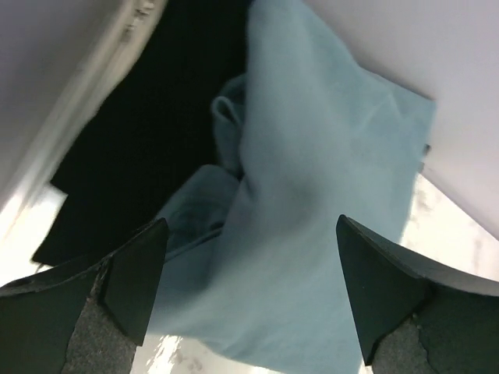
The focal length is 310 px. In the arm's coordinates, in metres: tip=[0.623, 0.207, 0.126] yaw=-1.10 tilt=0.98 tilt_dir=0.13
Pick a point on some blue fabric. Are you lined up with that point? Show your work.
Blue fabric: at (324, 139)
Where the gripper would land if lowered straight down: (239, 223)
Offset right in the image ≈ 0.061 m
Offset up in the image ≈ 0.050 m
Image right, in the arm's axes = (cos(yaw), sin(yaw)) = (cos(-1.10), sin(-1.10)) = (0.454, -0.891)
Image up, in the arm's axes = (-sin(yaw), cos(yaw)) = (0.891, 0.454)
Move = offset right × image right + offset up × image up = 0.061 × (0.454, -0.891) + 0.050 × (0.891, 0.454) = (0.072, -0.032) m
Goal = tip + move = (0.623, 0.207) + (0.072, -0.032) = (0.695, 0.175) m
Distance to move = √(0.072² + (-0.032)²) = 0.079 m
Lined up (within 0.02 m)? 0.079 ≥ 0.02, so no
